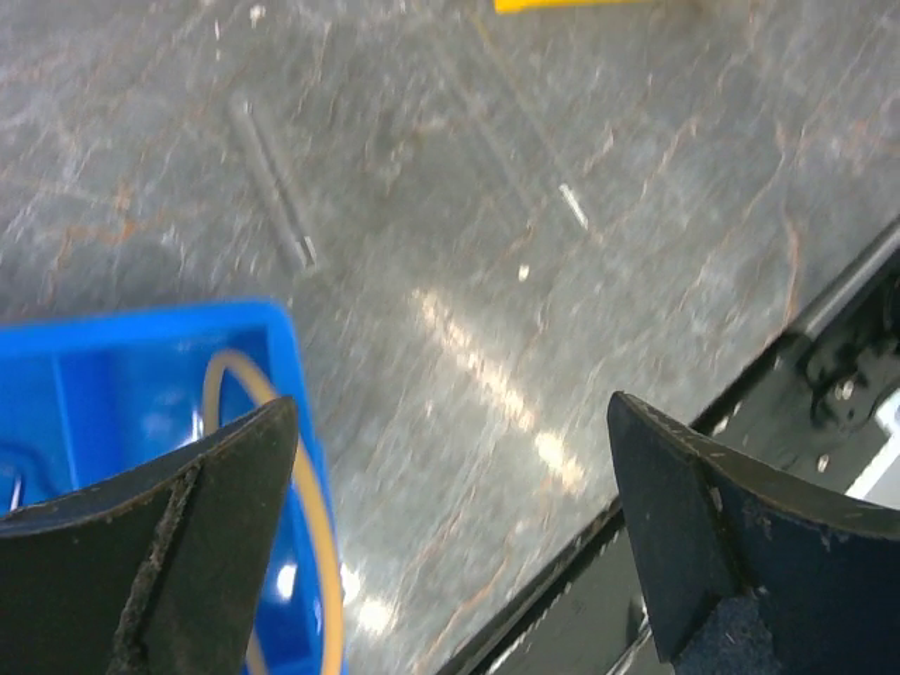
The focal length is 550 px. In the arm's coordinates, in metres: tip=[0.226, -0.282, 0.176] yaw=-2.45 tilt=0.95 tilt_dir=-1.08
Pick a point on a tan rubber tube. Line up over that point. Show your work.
Tan rubber tube: at (229, 359)
Going straight down, the gripper lands at: (378, 385)
Error right in the picture ~ -0.070 m
Error up in the picture ~ 0.015 m
Picture right, in the arm's axes = (cos(yaw), sin(yaw)) = (cos(-2.45), sin(-2.45)) = (-0.770, -0.638)
Picture up, in the arm's axes = (-sin(yaw), cos(yaw)) = (0.638, -0.770)
Move = error right * picture right + error up * picture up = -0.070 * (-0.770, -0.638) + 0.015 * (0.638, -0.770) = (0.063, 0.033) m
New position = tip + move = (0.226, -0.282) + (0.063, 0.033) = (0.289, -0.249) m
Distance to move = sqrt(0.063**2 + 0.033**2) = 0.071 m
Already lined up (within 0.02 m)? 0.071 >= 0.02, so no
